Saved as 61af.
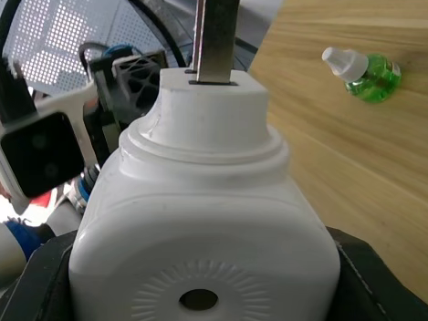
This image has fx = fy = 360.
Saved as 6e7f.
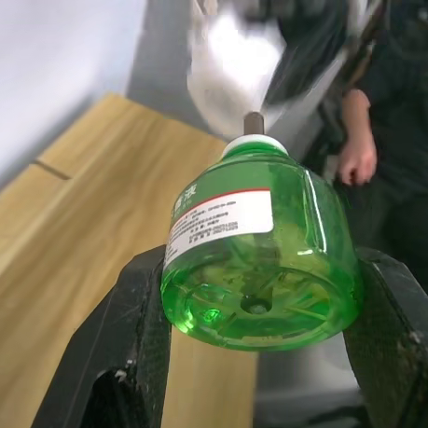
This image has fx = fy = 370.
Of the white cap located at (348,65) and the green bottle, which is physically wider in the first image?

The green bottle

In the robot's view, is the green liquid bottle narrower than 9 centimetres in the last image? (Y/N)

Y

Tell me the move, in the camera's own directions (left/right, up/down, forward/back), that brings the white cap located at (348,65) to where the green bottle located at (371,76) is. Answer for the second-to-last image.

2.4 centimetres to the right, 1.0 centimetres down, 0.3 centimetres forward

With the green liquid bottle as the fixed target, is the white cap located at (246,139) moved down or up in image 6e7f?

Down

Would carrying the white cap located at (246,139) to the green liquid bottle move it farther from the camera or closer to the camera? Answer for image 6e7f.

Closer

